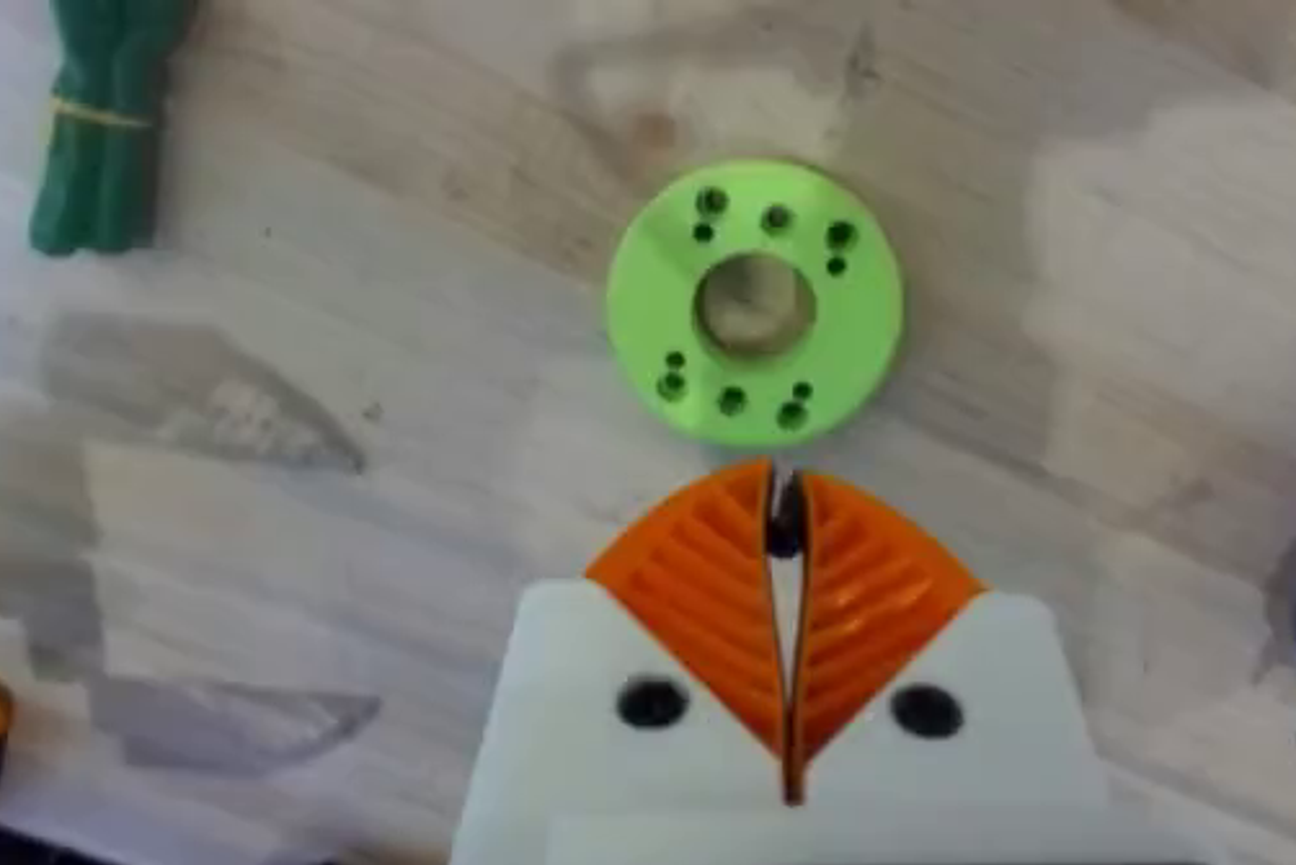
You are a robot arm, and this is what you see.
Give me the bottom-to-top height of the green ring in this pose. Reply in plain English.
As it sits, the green ring is 21 millimetres tall.
